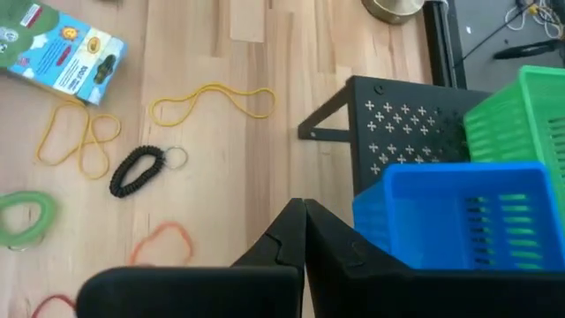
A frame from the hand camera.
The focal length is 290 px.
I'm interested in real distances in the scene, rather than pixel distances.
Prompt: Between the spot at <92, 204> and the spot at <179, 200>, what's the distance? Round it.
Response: 8 centimetres

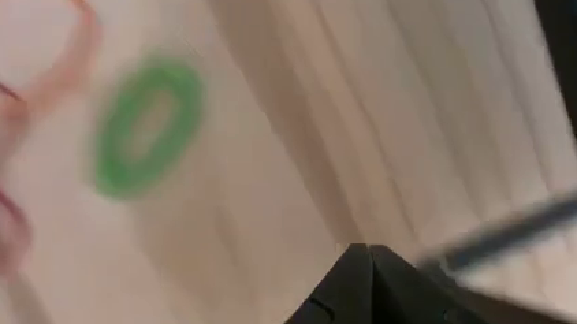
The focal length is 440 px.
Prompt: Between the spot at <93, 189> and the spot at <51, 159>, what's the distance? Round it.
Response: 2 centimetres

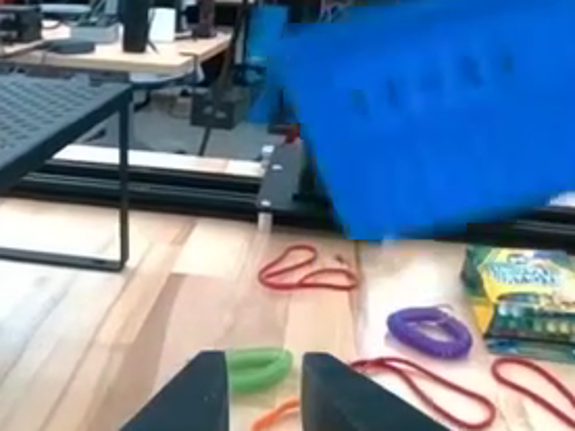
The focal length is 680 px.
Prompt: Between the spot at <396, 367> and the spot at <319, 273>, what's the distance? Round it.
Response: 13 centimetres

